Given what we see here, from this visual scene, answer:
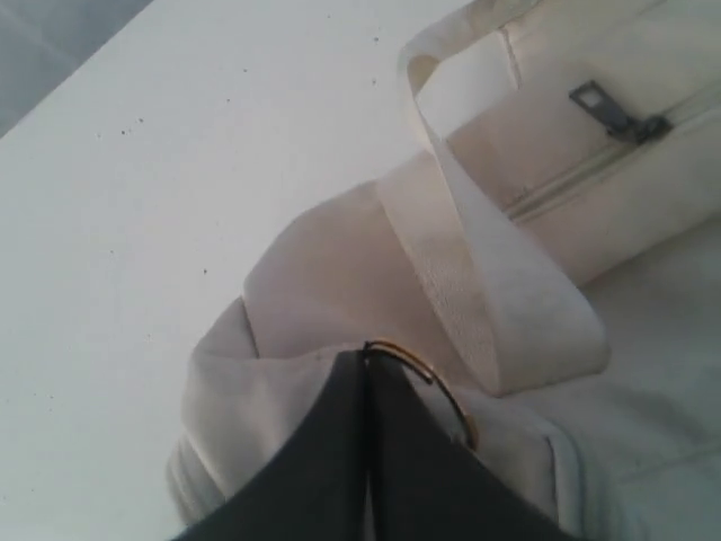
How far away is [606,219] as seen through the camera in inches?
8.35

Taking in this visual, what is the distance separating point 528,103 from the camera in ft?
0.75

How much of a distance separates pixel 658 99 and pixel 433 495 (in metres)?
0.19

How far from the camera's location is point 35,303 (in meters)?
0.41

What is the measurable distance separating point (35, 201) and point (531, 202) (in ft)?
1.23

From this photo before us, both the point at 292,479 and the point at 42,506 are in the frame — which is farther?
the point at 42,506

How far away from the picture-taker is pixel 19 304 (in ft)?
1.35

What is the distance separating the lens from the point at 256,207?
1.146 ft

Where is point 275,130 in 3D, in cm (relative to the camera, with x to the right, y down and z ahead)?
(-5.3, -7.4, 35.4)

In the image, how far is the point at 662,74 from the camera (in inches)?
8.16

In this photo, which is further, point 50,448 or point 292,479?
point 50,448

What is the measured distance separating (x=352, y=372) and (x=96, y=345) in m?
0.33

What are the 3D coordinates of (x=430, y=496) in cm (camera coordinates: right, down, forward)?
(0.9, 3.0, 6.8)

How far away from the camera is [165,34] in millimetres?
408

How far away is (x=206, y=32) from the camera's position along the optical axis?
39.3cm

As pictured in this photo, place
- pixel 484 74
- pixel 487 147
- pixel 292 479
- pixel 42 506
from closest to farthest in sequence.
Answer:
pixel 292 479
pixel 487 147
pixel 484 74
pixel 42 506

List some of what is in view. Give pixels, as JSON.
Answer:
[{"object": "thin metal ring", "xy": [446, 391]}]

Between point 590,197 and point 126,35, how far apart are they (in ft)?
1.20
